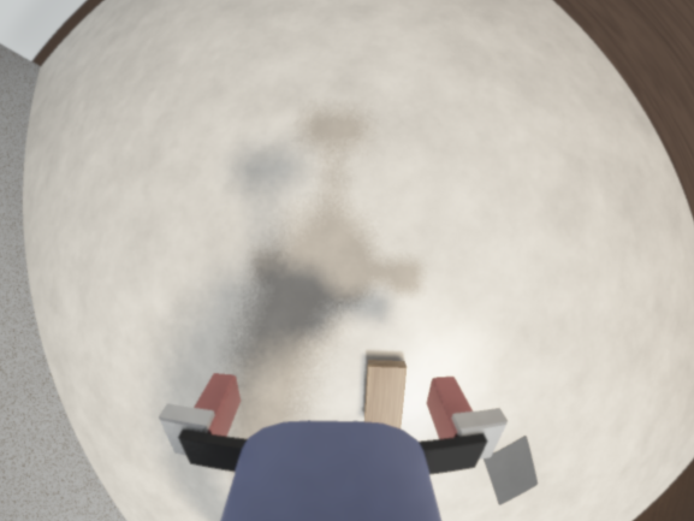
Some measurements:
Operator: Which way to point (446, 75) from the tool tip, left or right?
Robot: right
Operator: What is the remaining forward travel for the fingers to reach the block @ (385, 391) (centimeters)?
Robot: 8.5 cm
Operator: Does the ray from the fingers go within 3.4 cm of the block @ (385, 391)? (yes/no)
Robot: no
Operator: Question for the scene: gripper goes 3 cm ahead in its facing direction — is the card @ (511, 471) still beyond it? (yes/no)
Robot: yes
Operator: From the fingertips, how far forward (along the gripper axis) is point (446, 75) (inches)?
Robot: 8.0 in
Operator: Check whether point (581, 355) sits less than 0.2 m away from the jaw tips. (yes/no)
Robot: no
